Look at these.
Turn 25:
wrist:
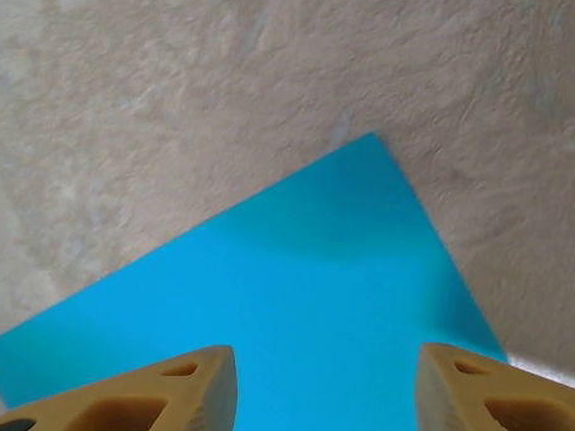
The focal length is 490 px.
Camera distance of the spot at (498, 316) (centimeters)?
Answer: 9.3 centimeters.
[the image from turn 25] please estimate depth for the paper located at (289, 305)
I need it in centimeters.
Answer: 11.7 centimeters.
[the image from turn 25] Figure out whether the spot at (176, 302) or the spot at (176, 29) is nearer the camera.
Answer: The spot at (176, 29).
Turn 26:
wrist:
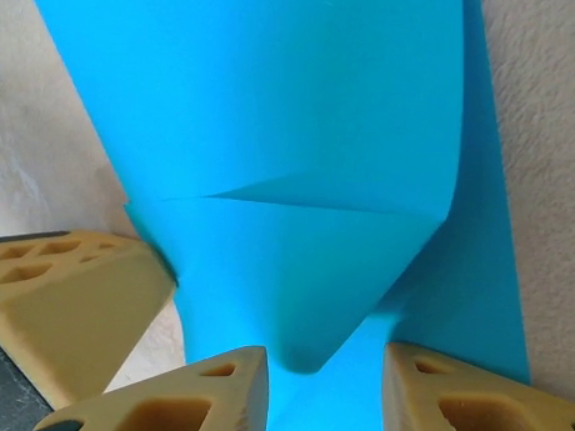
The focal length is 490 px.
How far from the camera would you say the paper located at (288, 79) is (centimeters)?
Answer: 7.6 centimeters.
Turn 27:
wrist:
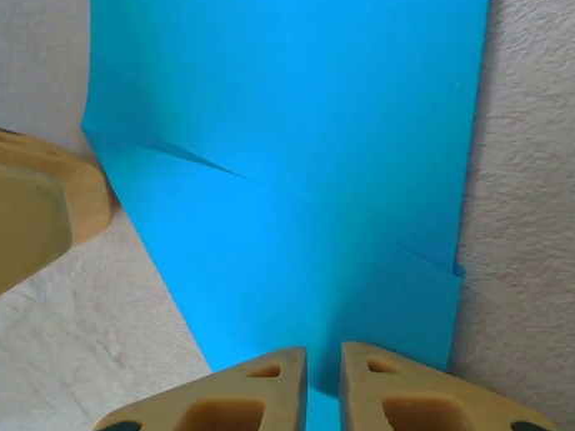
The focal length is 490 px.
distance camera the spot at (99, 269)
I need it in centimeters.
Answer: 15.1 centimeters.
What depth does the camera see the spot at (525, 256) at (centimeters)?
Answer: 6.8 centimeters.
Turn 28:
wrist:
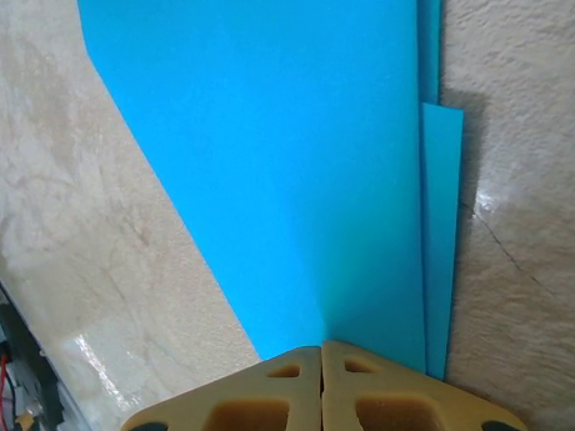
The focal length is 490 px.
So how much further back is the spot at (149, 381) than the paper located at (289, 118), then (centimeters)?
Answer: 10.5 centimeters.
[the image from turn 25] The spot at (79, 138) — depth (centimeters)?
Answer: 13.0 centimeters.
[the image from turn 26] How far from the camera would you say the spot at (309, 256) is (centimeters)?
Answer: 9.2 centimeters.
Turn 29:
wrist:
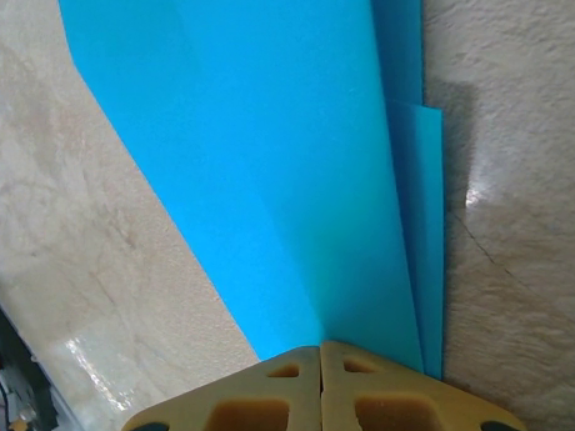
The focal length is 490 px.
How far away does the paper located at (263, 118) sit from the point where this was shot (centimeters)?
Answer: 8.0 centimeters.
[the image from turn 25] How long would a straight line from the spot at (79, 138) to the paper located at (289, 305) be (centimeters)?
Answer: 6.9 centimeters.
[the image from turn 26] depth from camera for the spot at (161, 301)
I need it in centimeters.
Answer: 13.1 centimeters.
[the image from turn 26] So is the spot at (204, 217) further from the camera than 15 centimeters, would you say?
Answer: No.
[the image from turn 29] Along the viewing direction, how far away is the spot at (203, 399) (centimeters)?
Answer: 7.3 centimeters.
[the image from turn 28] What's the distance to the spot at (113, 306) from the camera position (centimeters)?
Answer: 19.0 centimeters.
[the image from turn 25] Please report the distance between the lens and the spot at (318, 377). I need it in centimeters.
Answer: 12.1 centimeters.
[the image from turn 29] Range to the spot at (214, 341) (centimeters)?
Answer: 13.0 centimeters.
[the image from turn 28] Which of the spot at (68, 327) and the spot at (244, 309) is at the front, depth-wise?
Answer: The spot at (244, 309).
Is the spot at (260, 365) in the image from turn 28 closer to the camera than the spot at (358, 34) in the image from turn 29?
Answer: No.
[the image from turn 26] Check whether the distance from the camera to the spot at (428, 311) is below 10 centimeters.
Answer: Yes.
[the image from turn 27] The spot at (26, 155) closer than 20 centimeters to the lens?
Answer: Yes.
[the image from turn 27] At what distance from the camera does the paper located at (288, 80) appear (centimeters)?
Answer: 8.7 centimeters.
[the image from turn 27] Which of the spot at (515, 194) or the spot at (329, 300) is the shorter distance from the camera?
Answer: The spot at (515, 194).
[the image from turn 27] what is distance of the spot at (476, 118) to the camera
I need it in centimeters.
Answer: 6.8 centimeters.
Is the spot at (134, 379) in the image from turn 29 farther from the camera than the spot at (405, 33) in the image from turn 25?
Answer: Yes.
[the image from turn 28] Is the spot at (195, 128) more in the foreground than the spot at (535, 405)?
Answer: No.
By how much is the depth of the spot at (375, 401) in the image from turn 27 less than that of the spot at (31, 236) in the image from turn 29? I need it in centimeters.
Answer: 16.2 centimeters.
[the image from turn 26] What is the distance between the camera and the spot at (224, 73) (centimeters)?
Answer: 8.5 centimeters.
